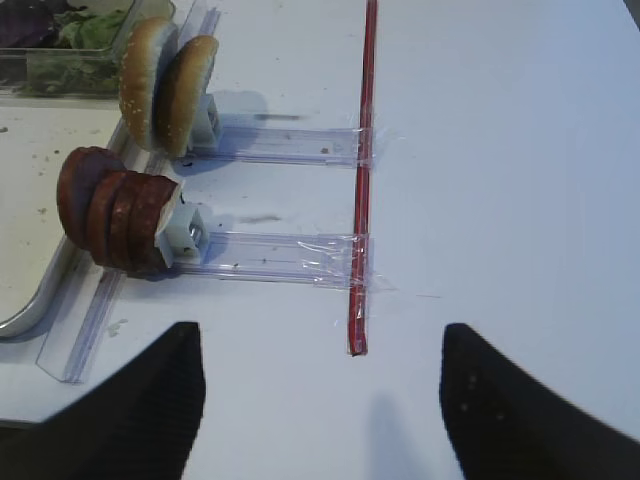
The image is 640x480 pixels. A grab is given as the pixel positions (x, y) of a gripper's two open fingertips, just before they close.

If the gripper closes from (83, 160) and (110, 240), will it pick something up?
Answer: No

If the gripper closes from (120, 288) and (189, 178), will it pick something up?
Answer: Yes

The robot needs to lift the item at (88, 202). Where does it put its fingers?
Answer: [[62, 254], [196, 185]]

